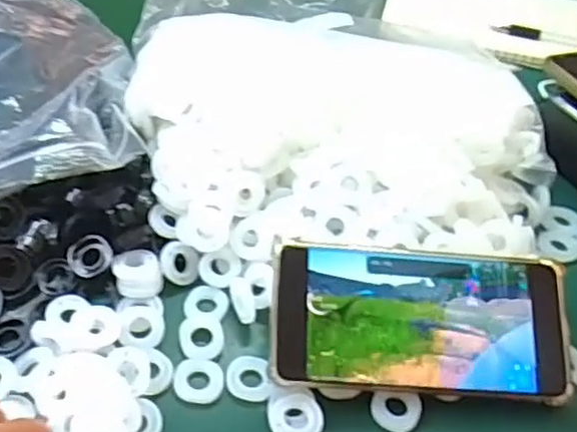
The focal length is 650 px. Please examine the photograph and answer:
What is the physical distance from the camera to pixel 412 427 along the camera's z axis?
1.165ft

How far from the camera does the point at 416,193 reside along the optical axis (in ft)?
1.385

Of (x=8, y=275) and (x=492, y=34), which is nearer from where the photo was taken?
(x=8, y=275)

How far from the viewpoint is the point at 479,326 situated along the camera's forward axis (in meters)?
0.371

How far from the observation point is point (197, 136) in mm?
436

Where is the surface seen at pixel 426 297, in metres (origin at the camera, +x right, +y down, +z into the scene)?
(0.076, 0.045, 0.371)

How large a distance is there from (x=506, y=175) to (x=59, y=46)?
330mm

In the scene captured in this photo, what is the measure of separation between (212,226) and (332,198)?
0.263ft

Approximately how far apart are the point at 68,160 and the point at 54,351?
0.104 metres

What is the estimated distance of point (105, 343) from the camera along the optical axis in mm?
360

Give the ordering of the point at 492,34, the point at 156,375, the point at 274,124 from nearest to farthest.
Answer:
the point at 156,375
the point at 274,124
the point at 492,34

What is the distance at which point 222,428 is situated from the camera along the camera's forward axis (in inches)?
13.49

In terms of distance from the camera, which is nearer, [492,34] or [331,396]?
[331,396]

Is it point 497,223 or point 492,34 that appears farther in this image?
point 492,34

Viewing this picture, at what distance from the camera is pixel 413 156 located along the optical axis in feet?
1.446

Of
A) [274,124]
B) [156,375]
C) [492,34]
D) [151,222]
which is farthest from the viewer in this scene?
[492,34]

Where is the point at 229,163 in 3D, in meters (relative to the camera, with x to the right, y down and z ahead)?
(-0.039, -0.035, 0.434)

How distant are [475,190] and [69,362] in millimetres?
267

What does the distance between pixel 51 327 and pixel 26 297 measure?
32 mm

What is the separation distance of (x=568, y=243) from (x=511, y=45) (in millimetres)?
260

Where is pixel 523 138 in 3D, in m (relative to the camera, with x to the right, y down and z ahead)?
(0.163, -0.054, 0.464)

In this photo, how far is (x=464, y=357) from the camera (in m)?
0.364

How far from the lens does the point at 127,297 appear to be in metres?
0.386
